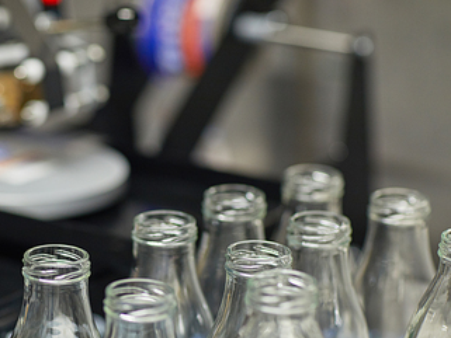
What's the camera's distance to the bottle mouth at <139, 300> (centimeters)? Digits only.

78.6

i need the depth for the glass bottle at <391, 298>
Report lengths in centimeters. Digits only.

98.7

